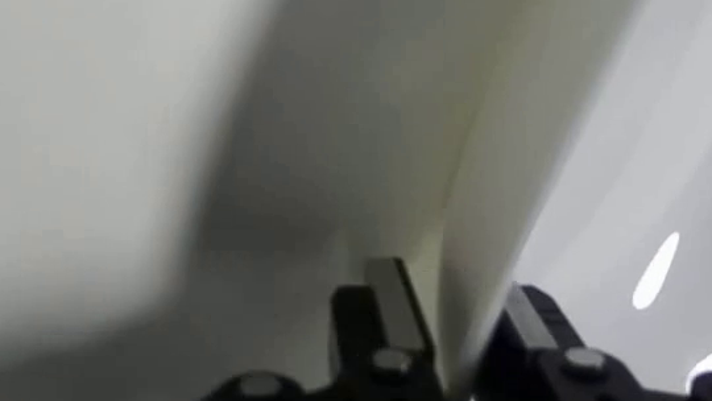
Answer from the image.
Operator: Is the point at column 435, row 15 more than 7 cm from where the picture was taken? (yes/no)
Robot: yes
Operator: 7.4 cm — is the point at column 77, row 306 closer than that to the camera? (yes/no)
Robot: no
Operator: Given the point at column 683, row 211 and the point at column 550, row 389, return the one farther from the camera. Answer in a sentence.
Robot: It's the point at column 683, row 211.
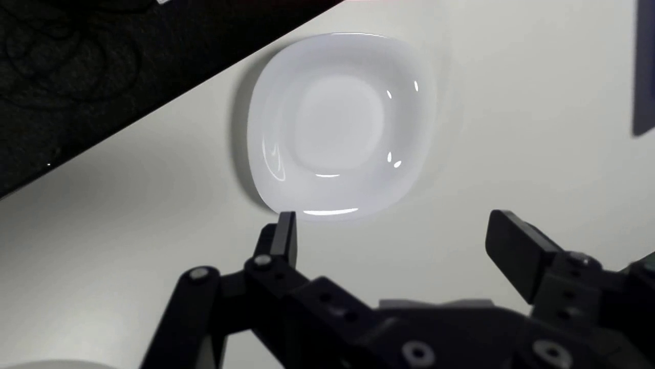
Operator: Is the point at column 496, row 206 more than 20 cm from where the picture was taken? (yes/no)
Robot: yes
Operator: 83 cm — is the point at column 37, row 184 closer than that to the camera? (yes/no)
Robot: yes
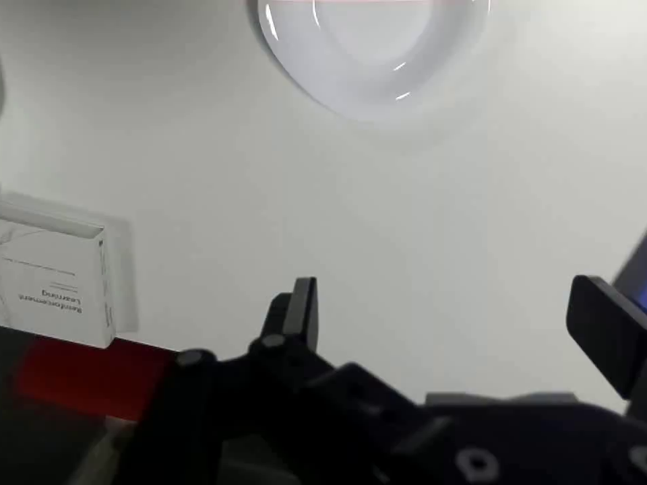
Operator: Is the point at column 600, row 331 more than 8.7 cm from where the picture was taken? (yes/no)
Robot: yes
Operator: 39 cm — is the point at column 327, row 242 closer than that to the camera? (yes/no)
Robot: no
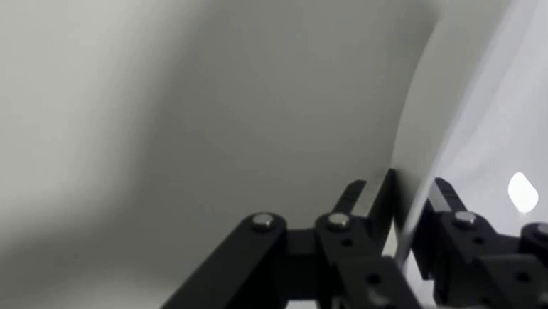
Operator: Is the point at column 451, row 267 more than 7 cm from where the picture was taken? (yes/no)
Robot: yes
Operator: 13 cm — is the point at column 181, row 201 closer than that to the camera? (yes/no)
Robot: no
